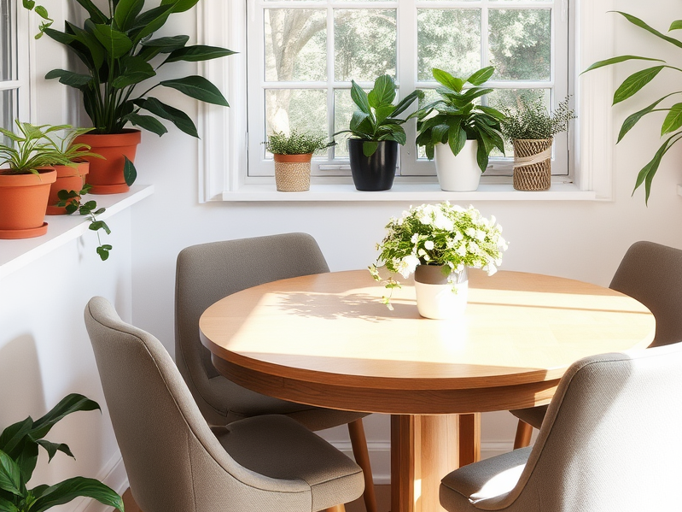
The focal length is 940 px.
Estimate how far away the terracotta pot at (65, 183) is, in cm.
273.0
